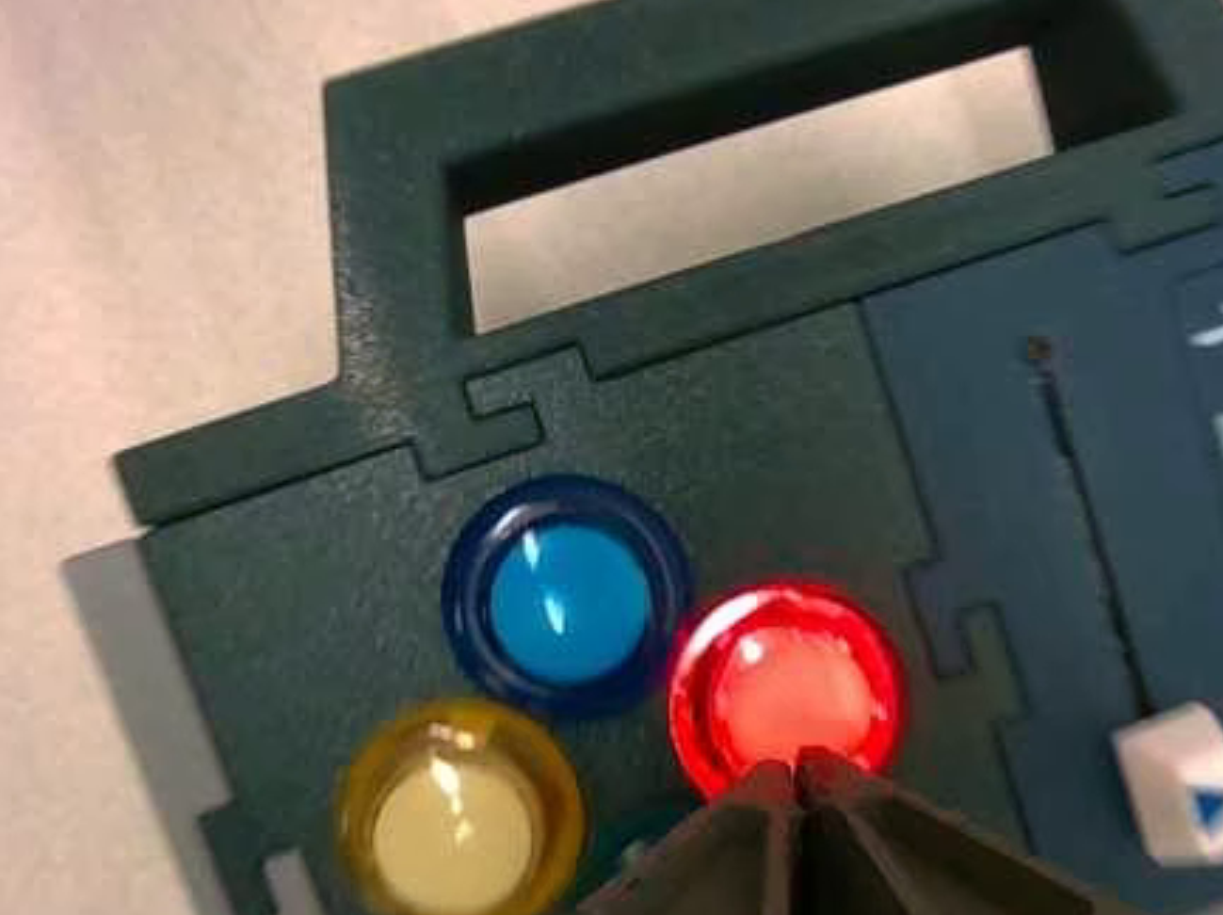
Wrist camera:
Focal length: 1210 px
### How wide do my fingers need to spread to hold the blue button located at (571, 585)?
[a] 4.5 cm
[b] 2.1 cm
[b]

